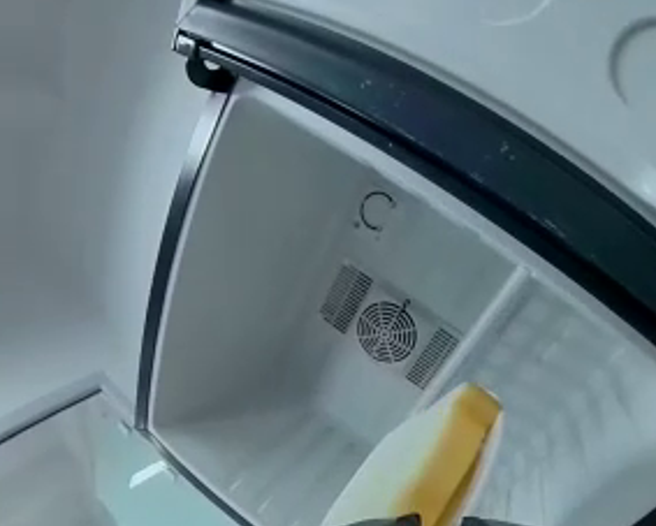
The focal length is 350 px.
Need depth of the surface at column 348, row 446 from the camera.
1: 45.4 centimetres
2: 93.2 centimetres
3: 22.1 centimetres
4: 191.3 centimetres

1: 45.4 centimetres

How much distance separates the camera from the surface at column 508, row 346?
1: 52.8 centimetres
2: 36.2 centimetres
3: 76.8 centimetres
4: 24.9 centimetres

2: 36.2 centimetres

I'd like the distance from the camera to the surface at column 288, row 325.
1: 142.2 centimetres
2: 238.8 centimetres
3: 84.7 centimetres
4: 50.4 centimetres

4: 50.4 centimetres

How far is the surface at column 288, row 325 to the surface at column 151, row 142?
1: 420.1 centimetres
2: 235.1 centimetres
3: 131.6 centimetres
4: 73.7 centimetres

3: 131.6 centimetres

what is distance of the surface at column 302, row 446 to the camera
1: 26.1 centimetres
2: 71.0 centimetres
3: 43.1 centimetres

3: 43.1 centimetres

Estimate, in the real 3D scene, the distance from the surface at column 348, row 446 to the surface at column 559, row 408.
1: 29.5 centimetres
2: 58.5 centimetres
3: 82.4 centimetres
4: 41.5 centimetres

1: 29.5 centimetres

